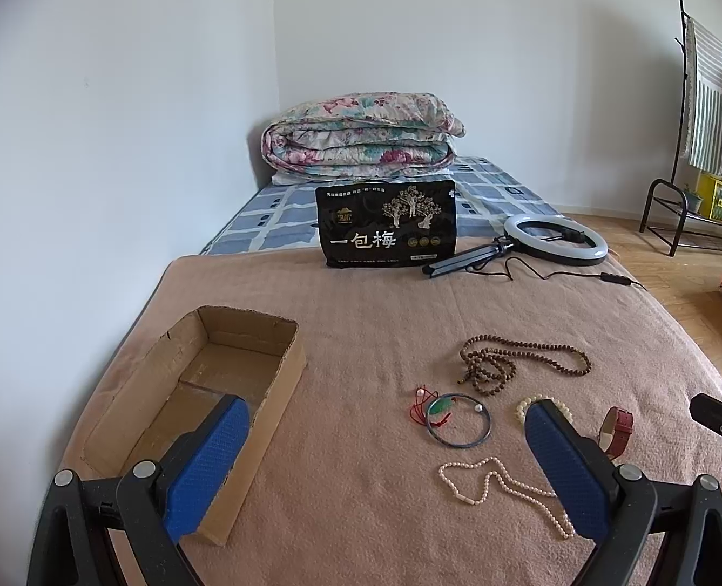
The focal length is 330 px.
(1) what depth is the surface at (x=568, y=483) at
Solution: About 0.067 meters
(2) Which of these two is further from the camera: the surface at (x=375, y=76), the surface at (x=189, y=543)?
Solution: The surface at (x=375, y=76)
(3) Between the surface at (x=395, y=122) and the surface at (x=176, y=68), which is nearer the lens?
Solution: The surface at (x=176, y=68)
